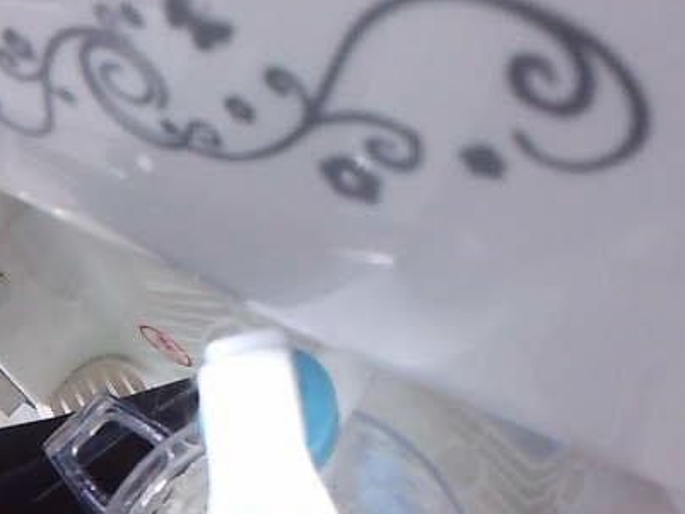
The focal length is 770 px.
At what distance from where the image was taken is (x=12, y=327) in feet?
1.031

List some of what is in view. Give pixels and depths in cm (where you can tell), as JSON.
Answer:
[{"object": "cold water outlet", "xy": [315, 400]}, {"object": "vertical switch", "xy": [260, 451], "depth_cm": 10.7}]

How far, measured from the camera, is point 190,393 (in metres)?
0.219

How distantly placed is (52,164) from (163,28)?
0.044 metres

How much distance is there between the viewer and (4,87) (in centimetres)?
9.6

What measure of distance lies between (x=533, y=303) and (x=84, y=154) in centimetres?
5.9

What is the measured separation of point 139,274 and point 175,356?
2.09 inches

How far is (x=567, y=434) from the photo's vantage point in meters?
0.089

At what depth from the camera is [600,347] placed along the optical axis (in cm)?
7.3

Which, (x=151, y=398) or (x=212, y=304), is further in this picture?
(x=212, y=304)

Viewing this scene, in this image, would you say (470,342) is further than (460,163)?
Yes

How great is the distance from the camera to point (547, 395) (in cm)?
8.4

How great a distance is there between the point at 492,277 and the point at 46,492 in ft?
0.485

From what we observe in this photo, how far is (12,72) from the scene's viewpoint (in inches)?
3.61

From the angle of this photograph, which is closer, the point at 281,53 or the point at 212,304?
the point at 281,53

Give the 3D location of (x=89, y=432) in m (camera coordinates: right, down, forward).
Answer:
(-0.063, 0.044, 0.194)

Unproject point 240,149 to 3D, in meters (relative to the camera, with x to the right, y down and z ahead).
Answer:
(-0.010, -0.011, 0.079)

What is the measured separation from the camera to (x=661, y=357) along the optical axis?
70mm
